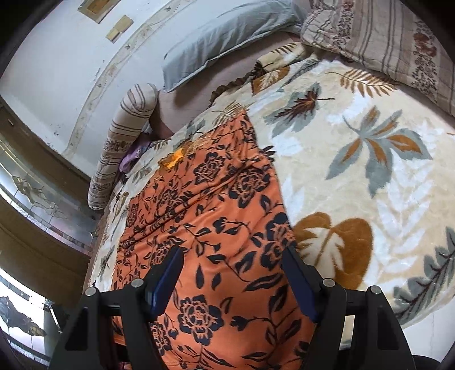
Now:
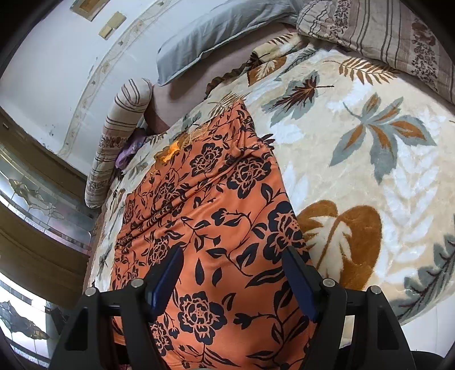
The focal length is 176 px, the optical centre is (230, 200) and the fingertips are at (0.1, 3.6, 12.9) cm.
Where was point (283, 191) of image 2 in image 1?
[281, 202]
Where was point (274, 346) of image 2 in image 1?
[267, 347]
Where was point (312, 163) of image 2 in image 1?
[310, 176]
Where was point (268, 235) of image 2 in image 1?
[264, 244]
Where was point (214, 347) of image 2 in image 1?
[211, 348]
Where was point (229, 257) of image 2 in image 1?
[228, 263]
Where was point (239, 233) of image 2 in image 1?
[238, 241]
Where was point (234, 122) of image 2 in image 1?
[237, 132]
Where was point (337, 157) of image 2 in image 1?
[333, 171]
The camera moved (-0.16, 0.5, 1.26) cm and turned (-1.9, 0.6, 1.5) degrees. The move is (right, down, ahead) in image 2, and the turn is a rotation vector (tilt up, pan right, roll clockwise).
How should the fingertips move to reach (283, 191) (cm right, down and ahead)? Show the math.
Match in image 1: (281, 202)
Lens distortion: small
Without the rotation = (281, 202) rotated by (1.9, -0.6, -1.5) degrees = (279, 195)
Disparity in x = 279 - 283 = -4 px, too small to triangulate
Depth: about 19.0 cm
Right of the camera: about 5.9 cm
Down from the camera: about -1.1 cm
Offset = (right, down, depth) - fingertips = (5.9, -1.1, 19.0) - (0.1, 3.6, 12.9) = (5.8, -4.7, 6.1) cm
Between the fingers? no
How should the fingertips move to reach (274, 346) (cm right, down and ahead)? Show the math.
Match in image 1: (267, 347)
Lens distortion: too large to triangulate
Depth: about 11.8 cm
Right of the camera: about 4.1 cm
Down from the camera: about 13.6 cm
Offset = (right, down, depth) - fingertips = (4.1, 13.6, 11.8) - (0.1, 3.6, 12.9) = (4.0, 10.0, -1.1) cm
Between the fingers? no
